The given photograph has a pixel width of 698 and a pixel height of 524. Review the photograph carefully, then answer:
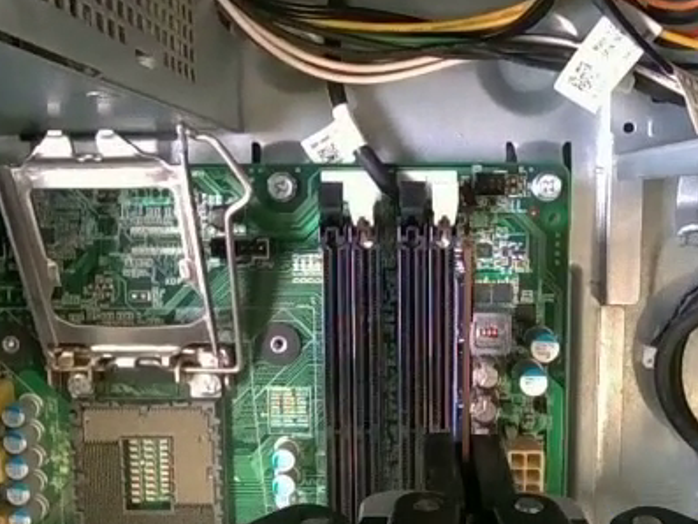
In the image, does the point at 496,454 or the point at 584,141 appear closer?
the point at 496,454

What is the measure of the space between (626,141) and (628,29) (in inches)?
1.89

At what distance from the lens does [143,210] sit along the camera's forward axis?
0.194m

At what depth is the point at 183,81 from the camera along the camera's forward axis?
15.2 centimetres

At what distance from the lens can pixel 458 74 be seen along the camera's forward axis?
19.3cm

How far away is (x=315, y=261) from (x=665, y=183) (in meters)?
0.104

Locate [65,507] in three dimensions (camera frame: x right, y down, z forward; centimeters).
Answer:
(-8.0, 7.0, 20.4)

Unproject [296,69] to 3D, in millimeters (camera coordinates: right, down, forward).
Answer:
(-14, -54, 196)

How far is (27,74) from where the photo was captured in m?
0.105

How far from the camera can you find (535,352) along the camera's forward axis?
182 mm

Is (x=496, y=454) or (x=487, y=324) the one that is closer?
(x=496, y=454)

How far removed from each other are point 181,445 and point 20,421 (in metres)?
0.043

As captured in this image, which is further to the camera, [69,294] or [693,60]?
[69,294]

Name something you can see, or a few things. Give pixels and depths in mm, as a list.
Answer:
- motherboard [289,398]: 196 mm

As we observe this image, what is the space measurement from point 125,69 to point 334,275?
82mm

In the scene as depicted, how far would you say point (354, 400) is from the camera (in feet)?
0.624

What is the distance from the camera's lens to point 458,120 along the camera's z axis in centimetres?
19.5

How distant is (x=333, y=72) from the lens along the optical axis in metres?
0.184
